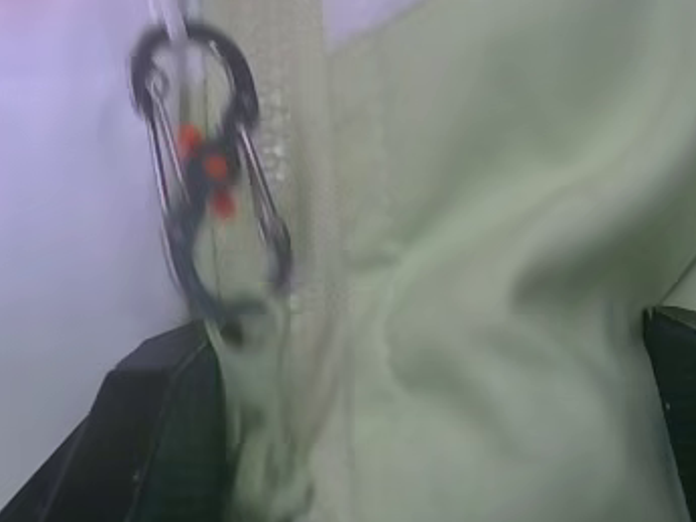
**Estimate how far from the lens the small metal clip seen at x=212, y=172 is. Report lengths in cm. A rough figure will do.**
about 10 cm

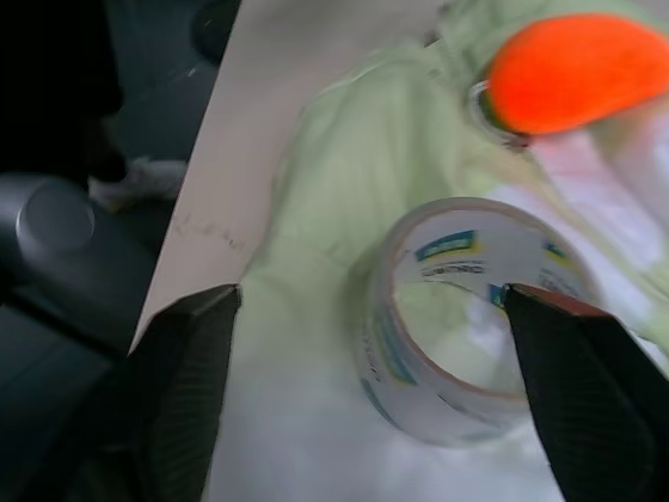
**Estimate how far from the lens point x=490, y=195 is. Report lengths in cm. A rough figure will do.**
about 23 cm

